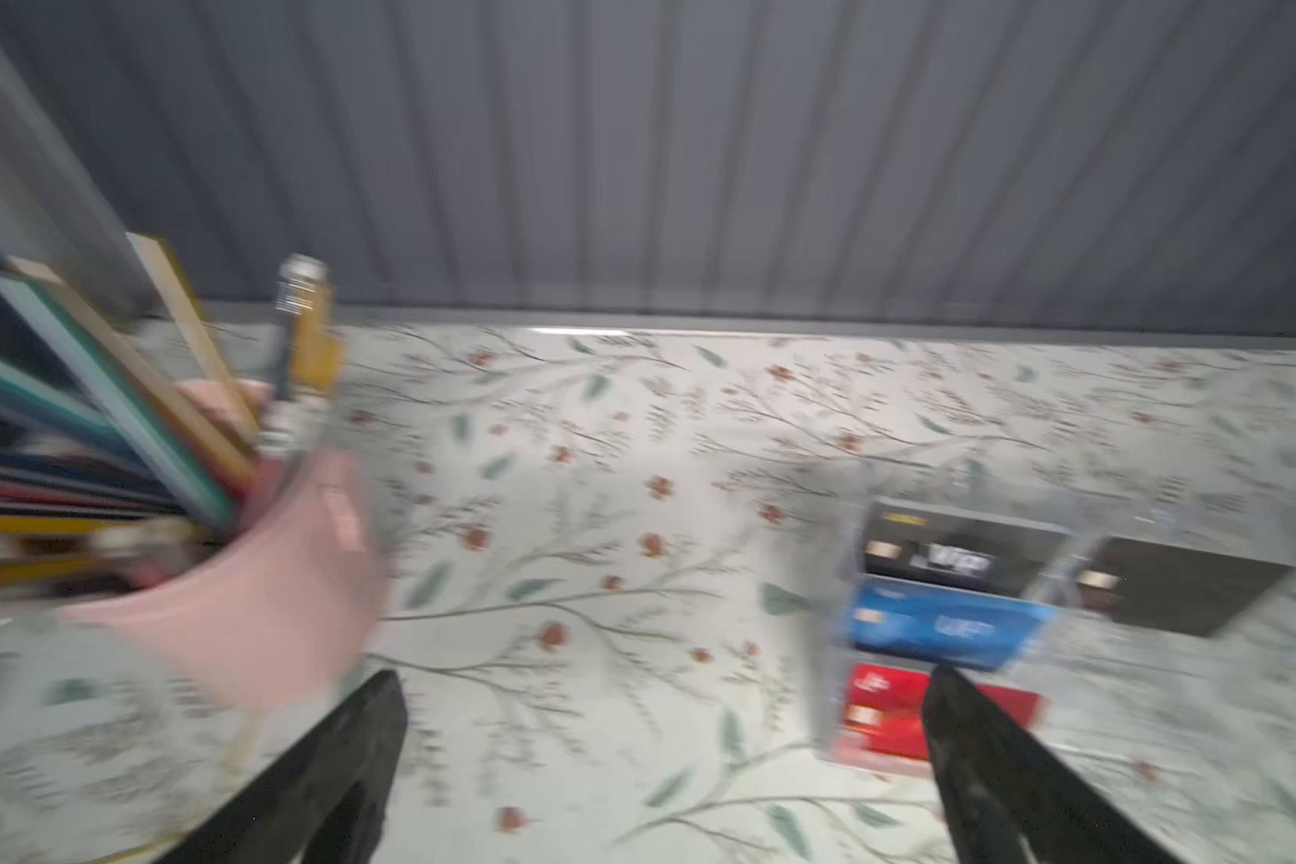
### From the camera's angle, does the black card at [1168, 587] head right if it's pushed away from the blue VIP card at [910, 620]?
yes

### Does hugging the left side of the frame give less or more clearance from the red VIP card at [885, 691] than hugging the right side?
more

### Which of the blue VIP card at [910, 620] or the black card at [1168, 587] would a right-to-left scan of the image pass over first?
the black card

